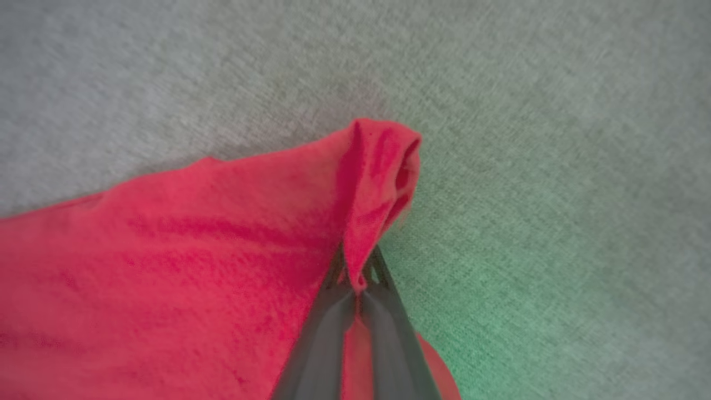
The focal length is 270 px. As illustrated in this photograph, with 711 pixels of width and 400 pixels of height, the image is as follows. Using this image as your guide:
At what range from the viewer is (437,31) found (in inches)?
3.49

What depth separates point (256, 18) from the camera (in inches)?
3.66

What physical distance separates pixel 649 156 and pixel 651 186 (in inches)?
0.41

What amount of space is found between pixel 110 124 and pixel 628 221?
18.9 cm

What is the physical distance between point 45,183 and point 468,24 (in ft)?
0.553

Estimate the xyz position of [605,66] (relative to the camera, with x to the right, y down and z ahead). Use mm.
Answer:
(81, -43, 86)

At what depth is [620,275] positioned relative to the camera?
9.4 cm

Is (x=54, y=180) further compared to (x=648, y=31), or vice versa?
(x=54, y=180)

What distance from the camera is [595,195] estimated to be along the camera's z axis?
0.091 meters

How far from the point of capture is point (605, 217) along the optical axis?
0.092m

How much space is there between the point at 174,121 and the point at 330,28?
2.54 inches

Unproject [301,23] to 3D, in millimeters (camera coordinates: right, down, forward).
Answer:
(-18, -59, 92)

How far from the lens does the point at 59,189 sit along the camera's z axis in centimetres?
10.5

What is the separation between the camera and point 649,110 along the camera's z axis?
8.7cm

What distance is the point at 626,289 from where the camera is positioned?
9.5 cm

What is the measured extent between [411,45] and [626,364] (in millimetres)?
141

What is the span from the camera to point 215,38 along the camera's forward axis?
0.311ft

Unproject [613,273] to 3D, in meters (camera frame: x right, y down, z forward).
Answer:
(0.091, 0.026, 0.094)

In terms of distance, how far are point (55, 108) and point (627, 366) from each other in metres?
0.240
